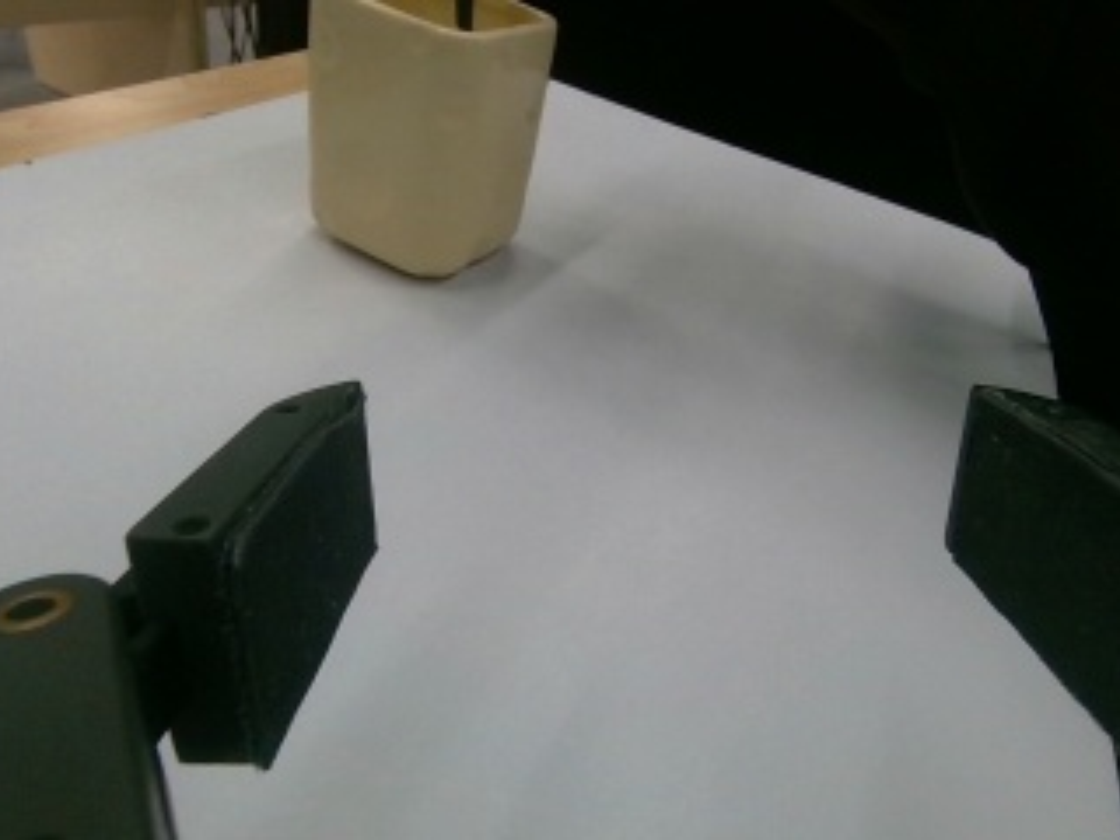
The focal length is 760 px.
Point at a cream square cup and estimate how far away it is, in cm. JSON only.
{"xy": [428, 89], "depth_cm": 29.6}
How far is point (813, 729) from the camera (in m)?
0.217
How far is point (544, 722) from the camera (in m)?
0.202
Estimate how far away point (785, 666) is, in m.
0.232
